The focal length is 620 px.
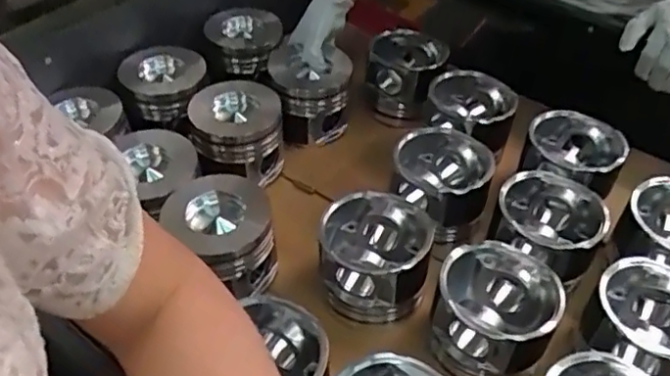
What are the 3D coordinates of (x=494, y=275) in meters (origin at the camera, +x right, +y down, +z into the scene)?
(0.157, 0.086, 0.614)

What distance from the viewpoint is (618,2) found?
0.907 meters

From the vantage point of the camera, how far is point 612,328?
577 mm

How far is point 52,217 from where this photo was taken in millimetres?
261

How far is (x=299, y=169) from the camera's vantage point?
89.7cm

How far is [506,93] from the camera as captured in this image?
812mm

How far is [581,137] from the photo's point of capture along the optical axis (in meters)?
0.786

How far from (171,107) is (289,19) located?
9.70 inches

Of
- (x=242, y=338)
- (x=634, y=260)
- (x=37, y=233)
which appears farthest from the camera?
(x=634, y=260)

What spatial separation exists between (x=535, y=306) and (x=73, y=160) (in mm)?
466

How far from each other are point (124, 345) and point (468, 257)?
1.196ft

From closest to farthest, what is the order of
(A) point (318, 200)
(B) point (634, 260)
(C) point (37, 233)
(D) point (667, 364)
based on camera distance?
1. (C) point (37, 233)
2. (D) point (667, 364)
3. (B) point (634, 260)
4. (A) point (318, 200)

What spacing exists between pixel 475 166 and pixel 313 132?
0.746 ft

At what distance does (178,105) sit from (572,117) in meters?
0.502

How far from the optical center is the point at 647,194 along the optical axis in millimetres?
707

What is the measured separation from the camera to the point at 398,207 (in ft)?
2.141

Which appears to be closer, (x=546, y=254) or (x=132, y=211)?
(x=132, y=211)

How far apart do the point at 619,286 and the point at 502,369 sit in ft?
0.504

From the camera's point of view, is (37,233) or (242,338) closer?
(37,233)

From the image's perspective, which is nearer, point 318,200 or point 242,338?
point 242,338

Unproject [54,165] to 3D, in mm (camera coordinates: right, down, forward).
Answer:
(-124, -10, 275)

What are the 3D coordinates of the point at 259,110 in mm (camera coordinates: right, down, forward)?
(-96, -98, 786)

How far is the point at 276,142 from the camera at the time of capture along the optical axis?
0.799 metres
